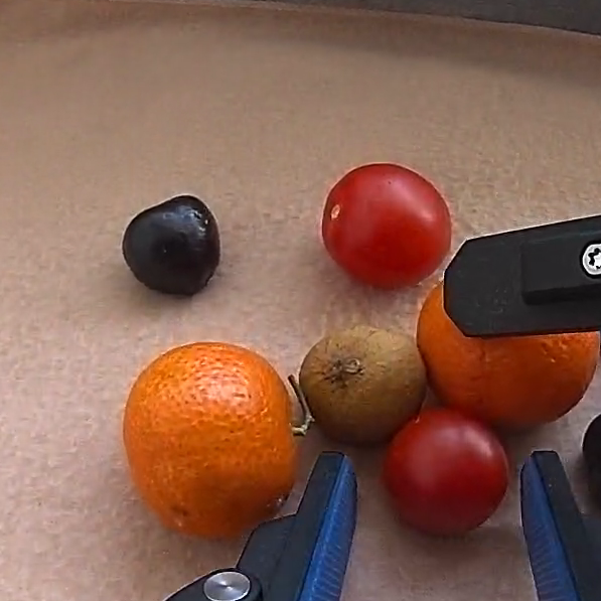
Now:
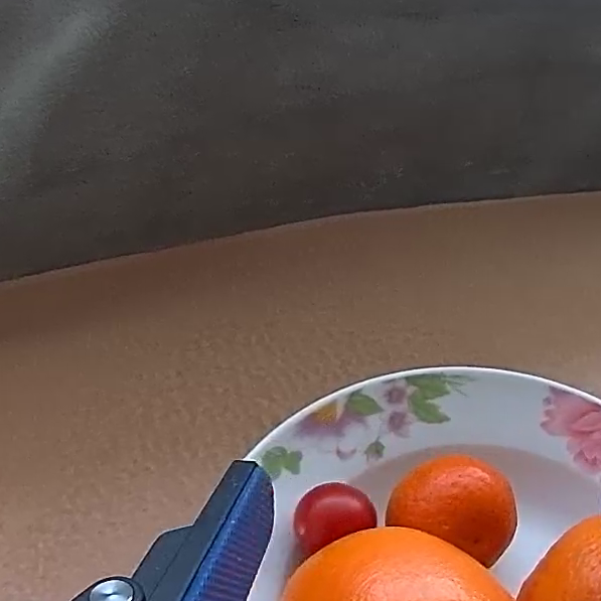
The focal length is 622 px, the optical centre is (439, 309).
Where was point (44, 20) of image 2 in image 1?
out of view
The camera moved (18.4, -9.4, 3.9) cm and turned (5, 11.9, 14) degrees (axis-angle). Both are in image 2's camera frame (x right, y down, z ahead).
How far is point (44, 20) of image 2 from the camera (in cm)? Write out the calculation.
Same point in image 1: out of view, so can't triangulate
Estimated depth ≈ 17.5 cm
